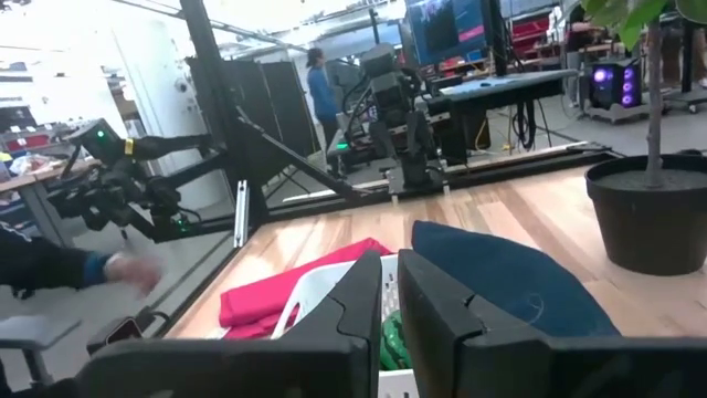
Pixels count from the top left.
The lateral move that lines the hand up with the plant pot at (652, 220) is twenty-eight centimetres right.
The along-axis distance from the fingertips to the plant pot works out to twenty-two centimetres.
